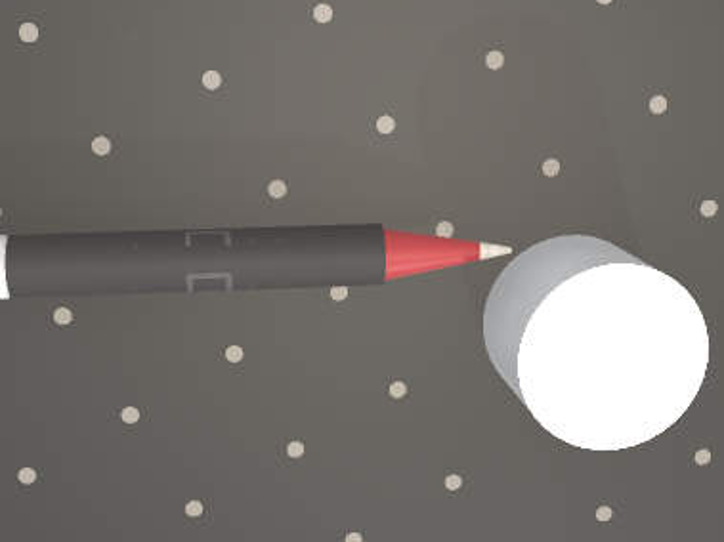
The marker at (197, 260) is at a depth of twenty-two centimetres.
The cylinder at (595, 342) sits twenty-two centimetres from the camera.
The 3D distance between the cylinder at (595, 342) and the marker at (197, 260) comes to eight centimetres.
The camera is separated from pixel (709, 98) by twenty-four centimetres.
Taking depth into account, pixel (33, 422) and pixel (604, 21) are fifteen centimetres apart.
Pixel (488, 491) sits twenty-five centimetres from the camera.
